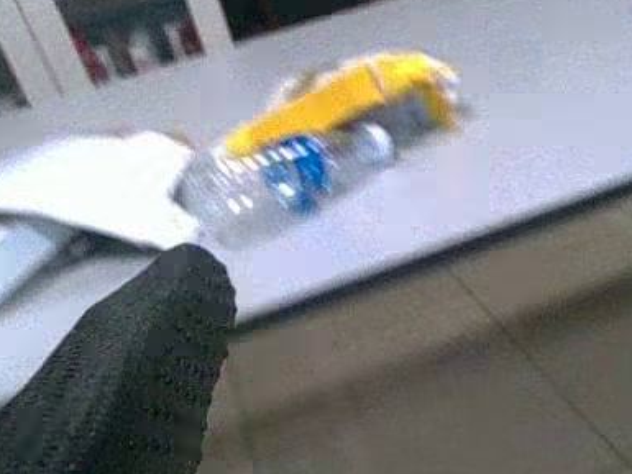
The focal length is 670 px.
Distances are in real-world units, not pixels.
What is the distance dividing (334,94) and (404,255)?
16.3cm

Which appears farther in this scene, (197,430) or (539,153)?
(539,153)

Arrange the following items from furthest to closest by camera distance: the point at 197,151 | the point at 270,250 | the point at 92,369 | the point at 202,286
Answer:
the point at 197,151, the point at 270,250, the point at 202,286, the point at 92,369

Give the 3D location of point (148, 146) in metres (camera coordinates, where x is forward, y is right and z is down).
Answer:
(0.510, -0.122, -0.067)

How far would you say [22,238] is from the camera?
0.445 meters

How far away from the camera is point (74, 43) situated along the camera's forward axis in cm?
134.8

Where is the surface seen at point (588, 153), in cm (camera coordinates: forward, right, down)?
(42.9, 18.3, -5.6)

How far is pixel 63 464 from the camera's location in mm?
61

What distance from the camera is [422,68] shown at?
1.626 feet

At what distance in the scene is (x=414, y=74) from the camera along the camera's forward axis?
49.0 centimetres

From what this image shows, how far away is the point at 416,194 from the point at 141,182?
0.183 m

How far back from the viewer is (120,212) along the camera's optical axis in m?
0.433

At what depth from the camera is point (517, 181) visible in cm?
42.1

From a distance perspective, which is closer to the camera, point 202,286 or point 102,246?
point 202,286

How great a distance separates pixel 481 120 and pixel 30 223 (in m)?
0.331

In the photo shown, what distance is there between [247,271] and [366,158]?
0.131 meters

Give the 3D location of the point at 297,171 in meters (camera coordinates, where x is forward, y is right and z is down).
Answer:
(0.436, -0.010, -0.042)

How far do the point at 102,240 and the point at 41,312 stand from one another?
0.233 feet

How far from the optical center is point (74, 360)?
73 millimetres

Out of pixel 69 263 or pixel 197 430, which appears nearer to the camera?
pixel 197 430

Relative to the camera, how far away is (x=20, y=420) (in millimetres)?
67

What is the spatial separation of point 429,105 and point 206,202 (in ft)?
0.635

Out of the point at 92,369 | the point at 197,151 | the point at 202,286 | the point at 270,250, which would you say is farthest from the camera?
the point at 197,151
